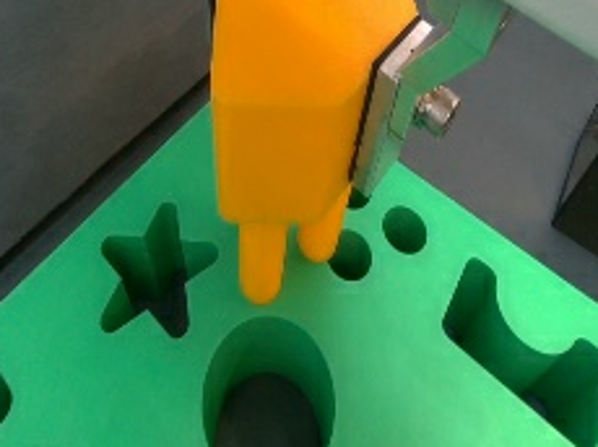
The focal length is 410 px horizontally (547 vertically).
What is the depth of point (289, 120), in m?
0.106
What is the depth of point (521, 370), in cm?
18.3
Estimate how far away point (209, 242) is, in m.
0.196
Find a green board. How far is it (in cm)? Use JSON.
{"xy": [432, 359], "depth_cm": 16.8}
